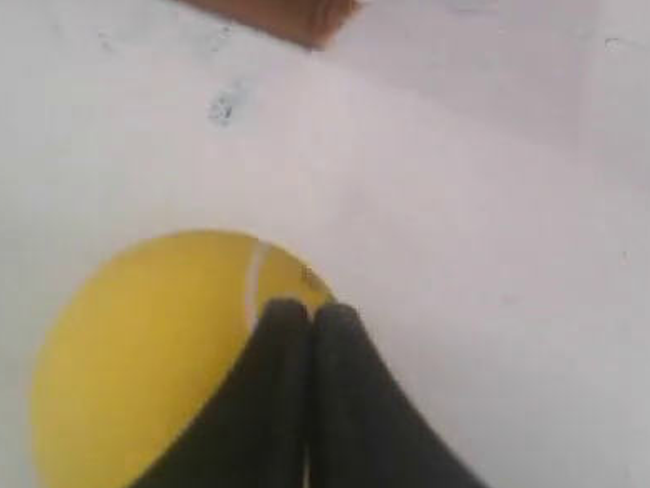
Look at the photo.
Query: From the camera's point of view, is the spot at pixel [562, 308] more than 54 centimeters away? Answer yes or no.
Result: No.
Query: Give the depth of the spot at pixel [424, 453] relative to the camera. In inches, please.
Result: Approximately 3.3 inches.
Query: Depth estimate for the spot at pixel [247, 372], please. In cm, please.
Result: Approximately 9.7 centimeters.
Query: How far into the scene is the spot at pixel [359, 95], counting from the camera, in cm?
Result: Approximately 20.7 centimeters.
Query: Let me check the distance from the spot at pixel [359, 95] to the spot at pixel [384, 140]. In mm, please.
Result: Approximately 13 millimeters.
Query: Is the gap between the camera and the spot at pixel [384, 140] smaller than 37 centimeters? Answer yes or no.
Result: Yes.
